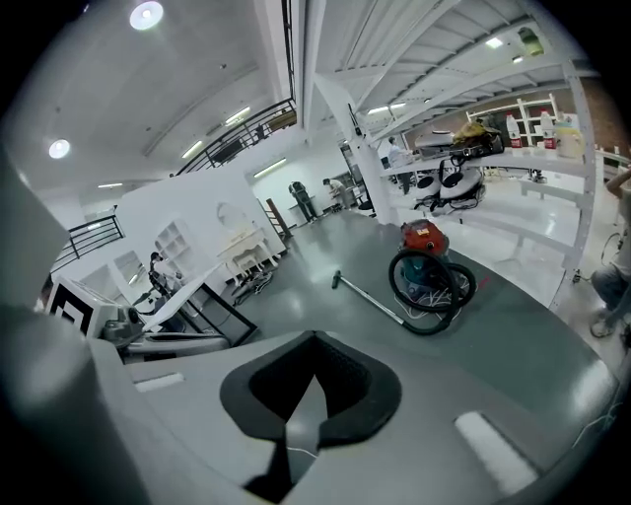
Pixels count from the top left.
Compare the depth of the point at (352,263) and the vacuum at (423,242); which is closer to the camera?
The vacuum at (423,242)
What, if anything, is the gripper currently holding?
The gripper is not holding anything.
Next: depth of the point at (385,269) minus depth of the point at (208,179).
-1.07 m
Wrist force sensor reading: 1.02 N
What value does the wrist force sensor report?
The wrist force sensor reports 1.02 N.
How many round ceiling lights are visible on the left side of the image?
Two round ceiling lights are visible on the left side.
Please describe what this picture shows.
The picture is a wide-angle view of a large white workshop-like room with a grey floor, a canister vacuum with a red top and black hose, white furniture, shelving, and several people in the background.
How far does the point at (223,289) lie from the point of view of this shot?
2.96 m
